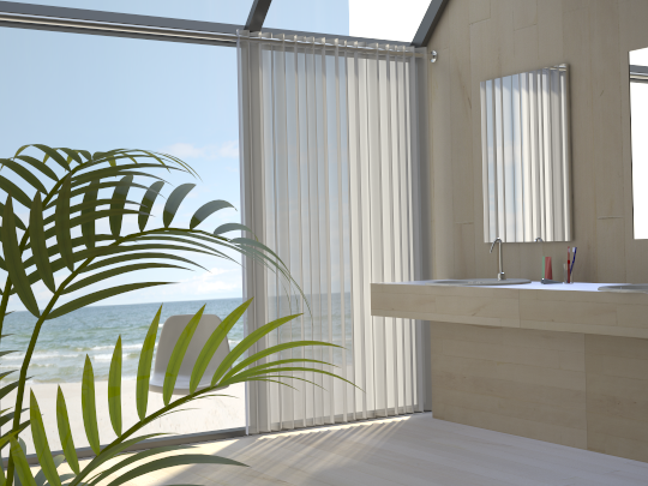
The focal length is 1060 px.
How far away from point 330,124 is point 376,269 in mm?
844

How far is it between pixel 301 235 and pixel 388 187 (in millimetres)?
603

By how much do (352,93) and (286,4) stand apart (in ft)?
35.0

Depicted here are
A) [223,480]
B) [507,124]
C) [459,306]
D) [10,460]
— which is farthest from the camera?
[507,124]

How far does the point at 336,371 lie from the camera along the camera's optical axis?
5.75 m

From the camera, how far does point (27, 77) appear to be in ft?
49.4

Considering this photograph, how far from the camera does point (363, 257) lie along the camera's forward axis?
5.86 m

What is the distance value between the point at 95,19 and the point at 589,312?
2.71 meters

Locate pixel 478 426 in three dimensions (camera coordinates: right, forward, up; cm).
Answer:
(82, 562, -97)

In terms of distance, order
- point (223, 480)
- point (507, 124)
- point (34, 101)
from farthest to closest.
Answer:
point (34, 101) > point (507, 124) > point (223, 480)

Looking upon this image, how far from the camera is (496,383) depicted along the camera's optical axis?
5.48 meters

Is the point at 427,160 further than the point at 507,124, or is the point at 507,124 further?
the point at 427,160

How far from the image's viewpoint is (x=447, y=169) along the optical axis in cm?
602

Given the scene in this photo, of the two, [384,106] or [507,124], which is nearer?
[507,124]

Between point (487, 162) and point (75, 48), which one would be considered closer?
point (487, 162)

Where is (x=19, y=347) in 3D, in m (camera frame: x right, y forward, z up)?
(-4.24, 15.01, -1.46)

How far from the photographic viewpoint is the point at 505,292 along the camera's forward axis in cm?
480

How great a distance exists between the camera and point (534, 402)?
523cm

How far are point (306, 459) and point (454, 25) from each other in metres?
2.56

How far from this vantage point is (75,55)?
15.3 m

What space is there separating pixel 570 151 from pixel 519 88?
1.63ft

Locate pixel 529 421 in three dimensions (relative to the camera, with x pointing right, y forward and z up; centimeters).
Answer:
(103, 527, -89)

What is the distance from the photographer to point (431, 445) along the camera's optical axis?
516 centimetres
